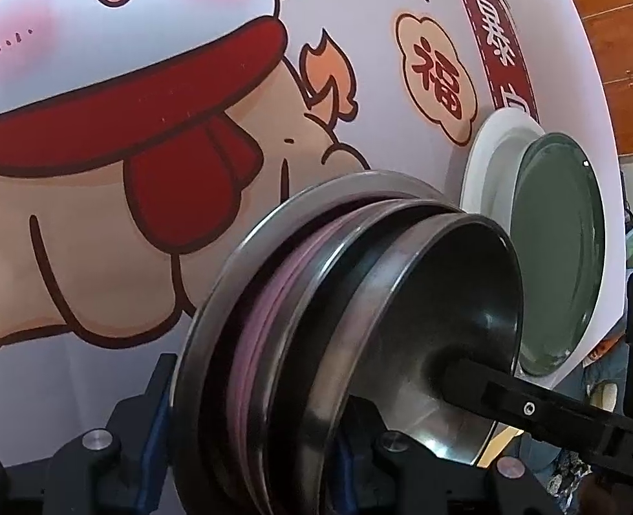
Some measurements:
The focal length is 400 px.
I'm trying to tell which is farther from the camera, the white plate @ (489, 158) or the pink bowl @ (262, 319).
the white plate
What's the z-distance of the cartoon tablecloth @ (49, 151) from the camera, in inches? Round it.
4in
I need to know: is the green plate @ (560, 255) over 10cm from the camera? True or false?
true
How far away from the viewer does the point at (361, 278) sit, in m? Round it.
0.09m
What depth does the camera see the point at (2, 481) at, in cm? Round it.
5cm
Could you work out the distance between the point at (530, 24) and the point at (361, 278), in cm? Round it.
45cm
